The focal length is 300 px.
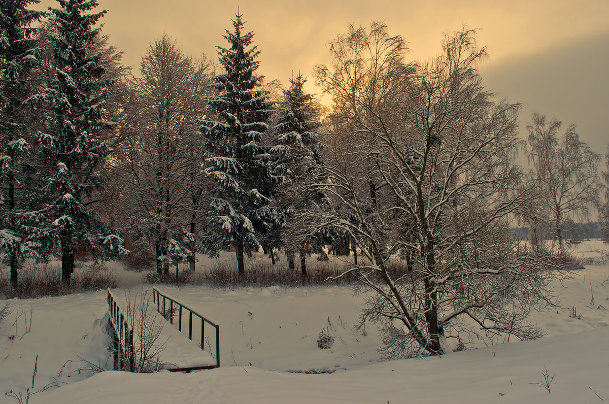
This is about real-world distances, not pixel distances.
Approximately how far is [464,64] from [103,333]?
18253 millimetres

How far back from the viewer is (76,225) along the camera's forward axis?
14.0m

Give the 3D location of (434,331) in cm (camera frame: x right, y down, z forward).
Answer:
(365, 365, 846)

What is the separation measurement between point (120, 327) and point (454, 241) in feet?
29.9

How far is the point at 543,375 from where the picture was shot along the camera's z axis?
405 centimetres

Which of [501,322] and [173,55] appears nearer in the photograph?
[501,322]

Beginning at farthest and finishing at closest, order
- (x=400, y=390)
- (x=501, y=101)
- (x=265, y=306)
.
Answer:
1. (x=501, y=101)
2. (x=265, y=306)
3. (x=400, y=390)

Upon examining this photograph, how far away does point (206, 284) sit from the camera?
1612 centimetres

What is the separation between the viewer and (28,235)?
12992 mm

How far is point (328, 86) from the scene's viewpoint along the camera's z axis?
1589 cm

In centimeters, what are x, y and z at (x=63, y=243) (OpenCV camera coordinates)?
(-1091, 187, 1362)

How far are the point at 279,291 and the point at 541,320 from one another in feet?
38.1

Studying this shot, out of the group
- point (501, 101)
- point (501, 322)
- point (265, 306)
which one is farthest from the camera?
point (501, 101)

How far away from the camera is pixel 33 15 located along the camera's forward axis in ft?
47.7

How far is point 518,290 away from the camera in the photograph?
8172mm

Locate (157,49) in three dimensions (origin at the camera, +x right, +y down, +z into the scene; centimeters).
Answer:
(-860, -890, 1761)

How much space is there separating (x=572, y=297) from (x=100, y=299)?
22338 millimetres

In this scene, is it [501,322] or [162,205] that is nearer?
[501,322]

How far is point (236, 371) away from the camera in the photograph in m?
5.49

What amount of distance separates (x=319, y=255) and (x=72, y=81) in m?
18.5

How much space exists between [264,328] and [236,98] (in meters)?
12.6

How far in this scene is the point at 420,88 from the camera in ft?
32.7
